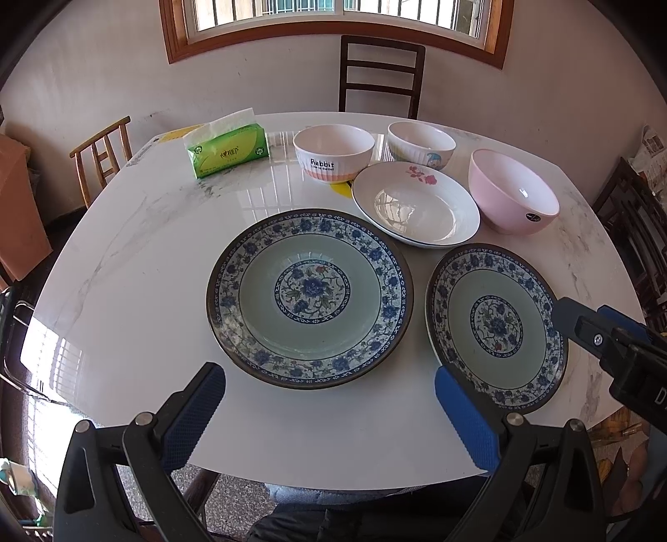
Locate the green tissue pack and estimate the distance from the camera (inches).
(x=226, y=152), 13.8 inches
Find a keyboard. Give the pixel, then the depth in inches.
No keyboard visible.
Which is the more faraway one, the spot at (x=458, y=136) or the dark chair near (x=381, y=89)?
The dark chair near (x=381, y=89).
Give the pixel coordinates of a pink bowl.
(x=512, y=192)
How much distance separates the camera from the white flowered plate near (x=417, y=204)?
Roughly 13.0 inches.
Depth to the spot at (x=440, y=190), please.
Roughly 13.1 inches.
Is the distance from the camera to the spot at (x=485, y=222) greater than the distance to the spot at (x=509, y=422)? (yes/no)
Yes.
